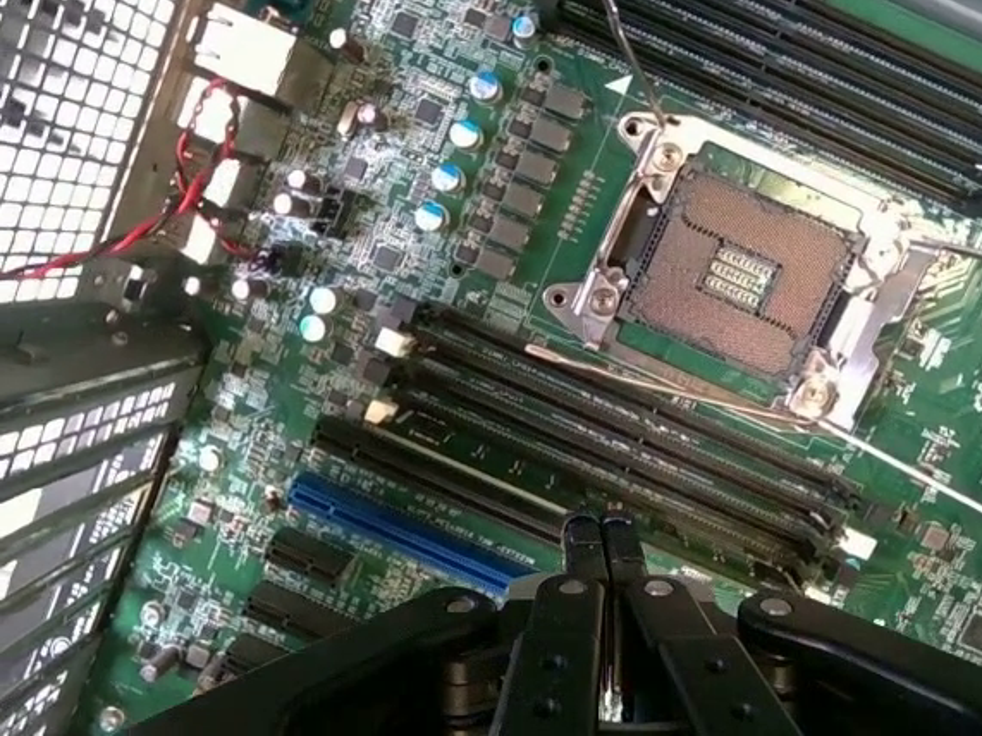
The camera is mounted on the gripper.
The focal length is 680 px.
Q: To pick up the processor socket seen at [740, 276], how wide is it across? Measure in millimeters.
A: 59
Q: At what distance from the camera does the green motherboard seen at [981, 361] appear? Measure in millimeters.
A: 205
